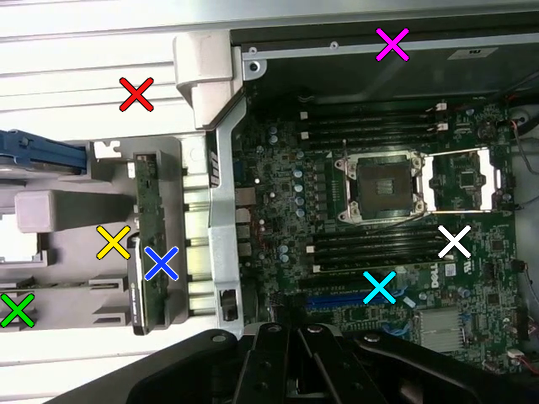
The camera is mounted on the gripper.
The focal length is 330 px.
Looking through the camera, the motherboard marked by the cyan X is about 36 cm away.
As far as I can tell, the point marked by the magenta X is 20 cm from the camera.
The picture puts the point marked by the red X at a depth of 37 cm.
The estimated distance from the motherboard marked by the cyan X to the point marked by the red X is 34 cm.
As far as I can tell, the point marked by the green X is 36 cm from the camera.
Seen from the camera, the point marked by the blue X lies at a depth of 33 cm.
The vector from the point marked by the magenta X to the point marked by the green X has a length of 45 cm.
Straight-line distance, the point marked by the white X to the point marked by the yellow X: 37 cm.
